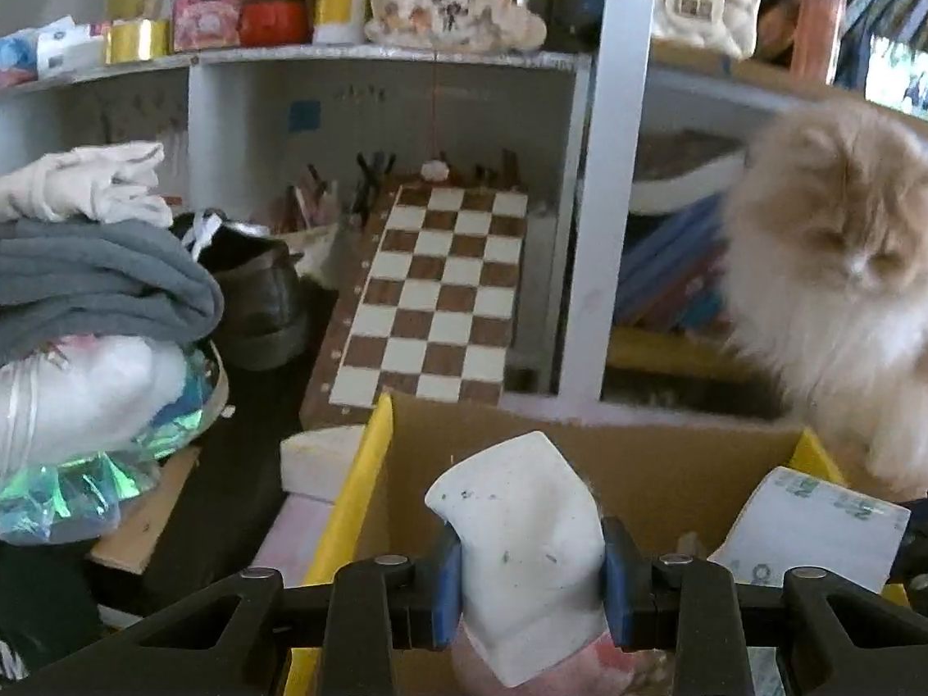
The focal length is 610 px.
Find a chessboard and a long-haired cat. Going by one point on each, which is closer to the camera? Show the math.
Chessboard: pixel (424, 324), depth ≈ 47.5 cm
Long-haired cat: pixel (884, 309), depth ≈ 37.3 cm
Comparison: 37.3 < 47.5
Closer to the camera: long-haired cat
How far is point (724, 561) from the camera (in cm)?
15.1
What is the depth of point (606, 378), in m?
0.62
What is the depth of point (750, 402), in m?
0.62
